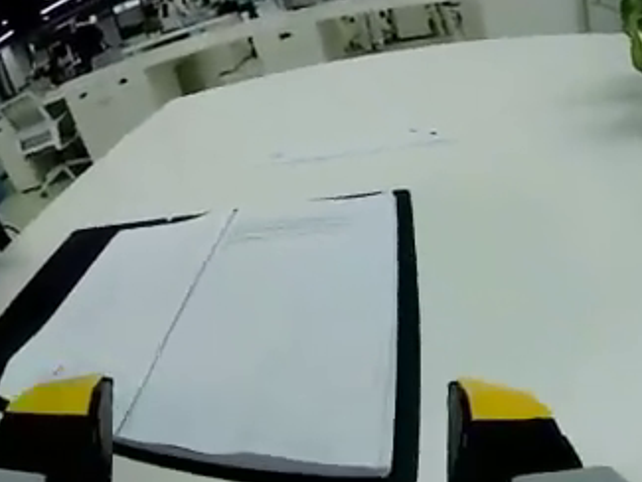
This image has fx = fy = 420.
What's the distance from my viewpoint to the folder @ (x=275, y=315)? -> Looks like 32.6 cm.
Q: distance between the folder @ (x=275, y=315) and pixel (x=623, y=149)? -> It comes to 46.2 cm.
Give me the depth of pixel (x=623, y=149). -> Estimated at 41.8 cm.
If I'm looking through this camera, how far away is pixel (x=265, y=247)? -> The camera is 40.4 cm from pixel (x=265, y=247).
